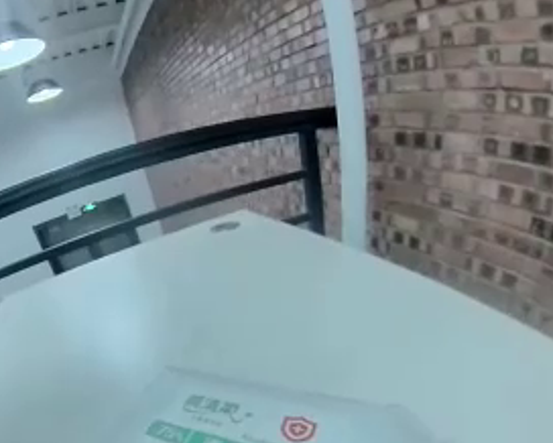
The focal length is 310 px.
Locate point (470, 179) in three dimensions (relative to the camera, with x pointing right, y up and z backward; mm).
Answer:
(581, 150, -916)

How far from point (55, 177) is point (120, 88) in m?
5.354

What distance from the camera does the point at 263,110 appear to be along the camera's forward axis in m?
1.795

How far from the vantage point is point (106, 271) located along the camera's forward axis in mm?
525

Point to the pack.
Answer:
[289, 435]

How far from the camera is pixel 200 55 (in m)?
2.262

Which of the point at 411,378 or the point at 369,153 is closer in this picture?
the point at 411,378

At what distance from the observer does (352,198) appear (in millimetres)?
1156

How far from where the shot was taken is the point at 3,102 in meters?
3.989

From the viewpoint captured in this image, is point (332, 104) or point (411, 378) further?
point (332, 104)

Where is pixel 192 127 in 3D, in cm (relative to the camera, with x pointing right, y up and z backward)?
(-74.2, 89.2, -284.7)

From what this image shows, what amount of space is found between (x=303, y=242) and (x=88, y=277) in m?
0.402

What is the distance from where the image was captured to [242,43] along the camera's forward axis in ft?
5.747

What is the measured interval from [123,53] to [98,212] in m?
2.898

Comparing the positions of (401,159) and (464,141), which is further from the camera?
(401,159)

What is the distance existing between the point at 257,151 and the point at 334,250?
5.280 ft

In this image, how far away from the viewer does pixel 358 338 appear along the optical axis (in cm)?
27.6

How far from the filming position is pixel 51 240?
5.033 m
